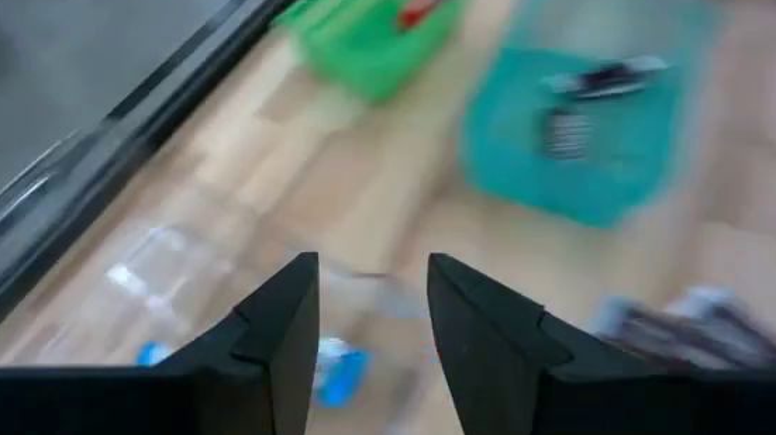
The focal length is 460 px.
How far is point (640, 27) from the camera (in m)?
0.359
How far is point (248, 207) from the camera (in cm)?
35.7
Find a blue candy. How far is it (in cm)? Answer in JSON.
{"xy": [337, 366], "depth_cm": 26.2}
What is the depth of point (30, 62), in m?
1.864
